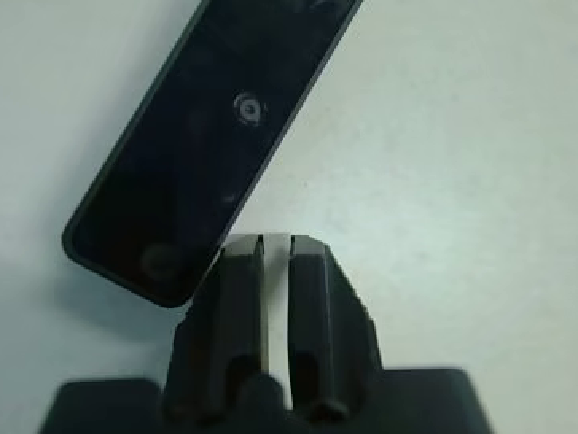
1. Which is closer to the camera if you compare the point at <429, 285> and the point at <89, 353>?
point at <89, 353>
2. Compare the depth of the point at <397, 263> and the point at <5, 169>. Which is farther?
point at <397, 263>
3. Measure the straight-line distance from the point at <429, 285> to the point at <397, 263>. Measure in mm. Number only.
12
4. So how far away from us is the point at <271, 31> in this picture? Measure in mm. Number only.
109
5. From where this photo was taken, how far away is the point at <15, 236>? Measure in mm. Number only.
100
